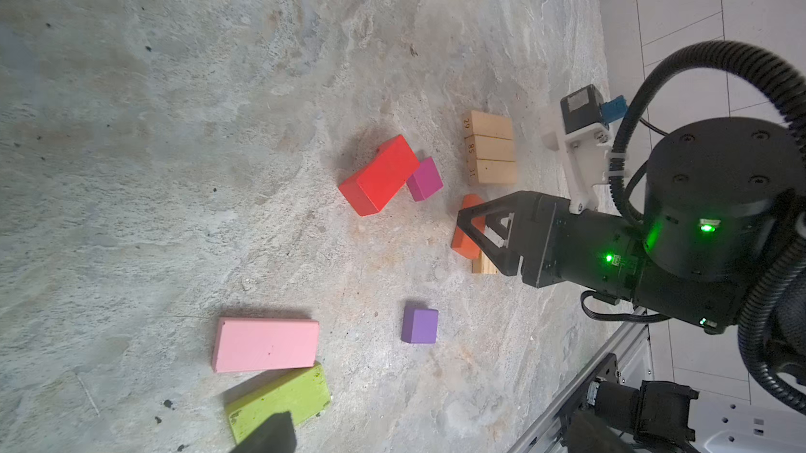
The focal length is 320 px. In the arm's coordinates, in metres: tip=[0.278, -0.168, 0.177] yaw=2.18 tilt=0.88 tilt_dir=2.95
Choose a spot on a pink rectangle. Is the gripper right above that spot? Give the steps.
Pink rectangle: at (257, 344)
Going straight down, the gripper lands at: (271, 349)
Offset right in the image ≈ -0.009 m
Offset up in the image ≈ 0.004 m
Image right, in the arm's axes = (cos(yaw), sin(yaw)) = (cos(2.18), sin(2.18)) = (-0.572, 0.820)
Image up, in the arm's axes = (-sin(yaw), cos(yaw)) = (-0.820, -0.572)
Move = offset right × image right + offset up × image up = -0.009 × (-0.572, 0.820) + 0.004 × (-0.820, -0.572) = (0.002, -0.010) m
New position = tip + move = (0.278, -0.168) + (0.002, -0.010) = (0.280, -0.178) m
Distance to move = √(0.002² + (-0.010)²) = 0.010 m
Lined up (within 0.02 m)? 0.010 < 0.02, so yes
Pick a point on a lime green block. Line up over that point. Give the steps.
Lime green block: at (298, 392)
Going straight down, the gripper lands at: (271, 349)
Offset right in the image ≈ 0.019 m
Offset up in the image ≈ -0.029 m
Image right, in the arm's axes = (cos(yaw), sin(yaw)) = (cos(2.18), sin(2.18)) = (-0.572, 0.820)
Image up, in the arm's axes = (-sin(yaw), cos(yaw)) = (-0.820, -0.572)
Move = offset right × image right + offset up × image up = 0.019 × (-0.572, 0.820) + (-0.029) × (-0.820, -0.572) = (0.013, 0.032) m
New position = tip + move = (0.278, -0.168) + (0.013, 0.032) = (0.291, -0.136) m
Distance to move = √(0.013² + 0.032²) = 0.035 m
Lined up before moving (within 0.02 m)? 0.035 ≥ 0.02, so no
